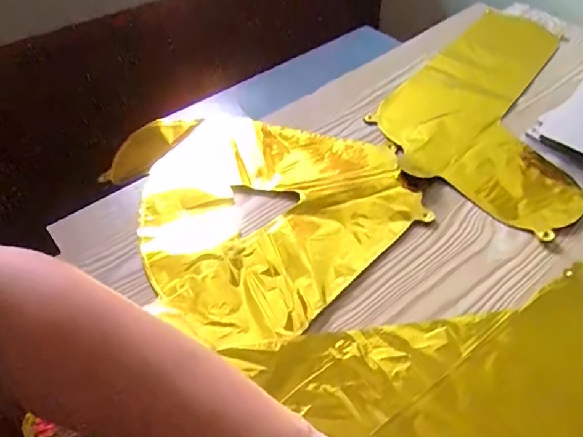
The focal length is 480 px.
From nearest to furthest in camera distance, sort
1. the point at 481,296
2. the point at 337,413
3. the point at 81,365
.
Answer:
the point at 81,365 < the point at 337,413 < the point at 481,296

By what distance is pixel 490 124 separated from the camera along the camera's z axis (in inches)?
23.03

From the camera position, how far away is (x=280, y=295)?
0.414 meters

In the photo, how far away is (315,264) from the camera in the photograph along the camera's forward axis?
0.434 meters

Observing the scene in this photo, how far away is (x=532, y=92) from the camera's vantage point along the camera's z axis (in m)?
0.627

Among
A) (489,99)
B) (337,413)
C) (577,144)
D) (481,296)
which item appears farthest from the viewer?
(489,99)

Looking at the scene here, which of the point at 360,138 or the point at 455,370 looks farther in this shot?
the point at 360,138

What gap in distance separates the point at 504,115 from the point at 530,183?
5.00 inches

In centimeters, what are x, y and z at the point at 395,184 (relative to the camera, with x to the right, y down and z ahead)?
(10.9, -3.5, 50.5)

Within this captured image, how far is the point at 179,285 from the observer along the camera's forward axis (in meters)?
0.420

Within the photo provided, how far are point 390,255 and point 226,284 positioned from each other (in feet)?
0.500

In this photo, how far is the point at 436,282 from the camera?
431mm

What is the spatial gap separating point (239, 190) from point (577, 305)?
0.326 meters

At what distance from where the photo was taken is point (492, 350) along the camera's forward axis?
382 millimetres

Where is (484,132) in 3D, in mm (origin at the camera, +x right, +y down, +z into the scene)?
(228, -103, 572)

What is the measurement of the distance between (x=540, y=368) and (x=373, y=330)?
126 mm

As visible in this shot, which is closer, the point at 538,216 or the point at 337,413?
the point at 337,413

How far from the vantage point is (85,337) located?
0.307 metres

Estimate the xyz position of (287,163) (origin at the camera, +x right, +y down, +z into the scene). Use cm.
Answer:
(-0.5, -6.3, 55.0)

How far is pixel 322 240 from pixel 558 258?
0.702 ft

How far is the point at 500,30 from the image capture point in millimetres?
734

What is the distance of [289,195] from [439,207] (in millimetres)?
153

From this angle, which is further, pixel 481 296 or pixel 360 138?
pixel 360 138
